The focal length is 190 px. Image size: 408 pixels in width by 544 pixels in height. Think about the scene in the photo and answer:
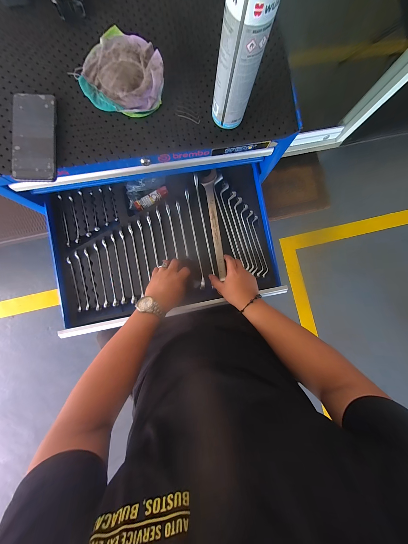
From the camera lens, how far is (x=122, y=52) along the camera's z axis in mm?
362

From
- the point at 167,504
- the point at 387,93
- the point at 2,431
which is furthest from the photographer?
the point at 2,431

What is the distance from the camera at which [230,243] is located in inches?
21.15

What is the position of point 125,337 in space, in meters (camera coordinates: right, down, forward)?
(-0.152, 0.127, 0.363)

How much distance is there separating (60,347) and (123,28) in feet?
5.258

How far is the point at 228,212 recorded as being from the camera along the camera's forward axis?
0.544 m

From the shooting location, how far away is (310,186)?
4.570 feet

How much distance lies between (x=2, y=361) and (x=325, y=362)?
1.904 metres

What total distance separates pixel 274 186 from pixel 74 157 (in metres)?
1.375

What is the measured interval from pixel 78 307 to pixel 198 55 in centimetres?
64.7

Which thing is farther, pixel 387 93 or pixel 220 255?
pixel 387 93

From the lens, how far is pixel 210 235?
529 mm

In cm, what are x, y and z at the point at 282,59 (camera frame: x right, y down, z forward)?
(16.4, -44.6, 39.3)

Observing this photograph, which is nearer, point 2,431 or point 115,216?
point 115,216

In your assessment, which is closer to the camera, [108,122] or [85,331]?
[108,122]

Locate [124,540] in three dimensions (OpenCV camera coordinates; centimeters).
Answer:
(-6.3, 21.3, 14.8)

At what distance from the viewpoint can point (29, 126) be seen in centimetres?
34.7

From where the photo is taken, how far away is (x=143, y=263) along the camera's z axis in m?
0.523

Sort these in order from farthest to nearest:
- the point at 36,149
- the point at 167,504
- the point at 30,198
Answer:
the point at 30,198 > the point at 36,149 > the point at 167,504

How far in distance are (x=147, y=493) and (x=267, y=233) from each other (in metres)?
0.540

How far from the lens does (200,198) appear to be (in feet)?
1.736

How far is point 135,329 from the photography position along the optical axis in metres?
0.375

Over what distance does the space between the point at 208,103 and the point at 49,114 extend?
0.306m
